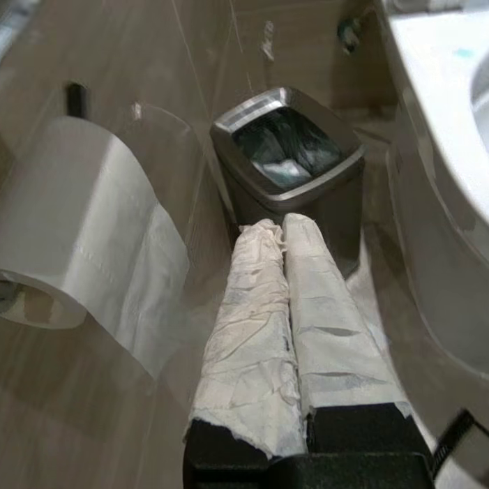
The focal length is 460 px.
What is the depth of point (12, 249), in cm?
21.7
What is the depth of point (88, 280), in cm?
23.1
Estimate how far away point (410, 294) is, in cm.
85.1
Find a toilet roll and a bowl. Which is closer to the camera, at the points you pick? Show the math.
Toilet roll: at (82, 216), depth ≈ 23.6 cm
Bowl: at (431, 91), depth ≈ 50.8 cm
Depths: 23.6 < 50.8
Closer: toilet roll
